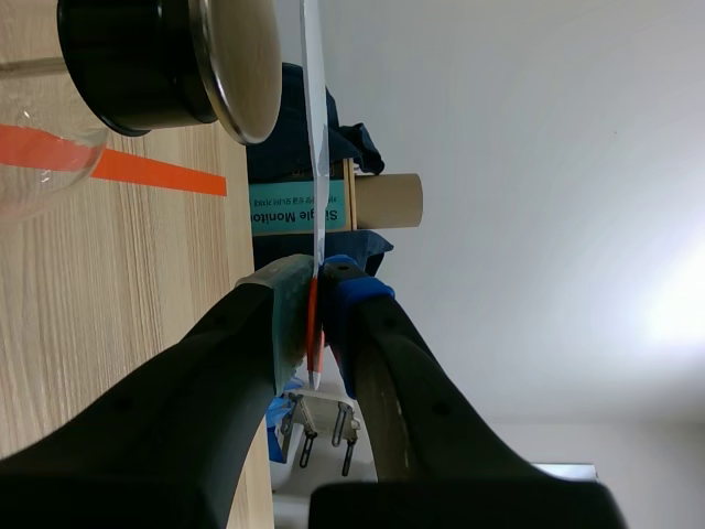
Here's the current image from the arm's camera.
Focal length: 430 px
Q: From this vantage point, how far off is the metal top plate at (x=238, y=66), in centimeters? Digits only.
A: 10.4
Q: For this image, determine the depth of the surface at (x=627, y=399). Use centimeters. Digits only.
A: 192.7
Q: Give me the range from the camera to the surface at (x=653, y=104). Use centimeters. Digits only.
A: 92.4
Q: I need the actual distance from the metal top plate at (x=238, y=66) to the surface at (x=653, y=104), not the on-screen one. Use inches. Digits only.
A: 43.3
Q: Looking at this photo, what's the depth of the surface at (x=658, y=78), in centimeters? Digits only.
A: 88.6
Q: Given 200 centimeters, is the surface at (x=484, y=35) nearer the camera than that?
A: yes
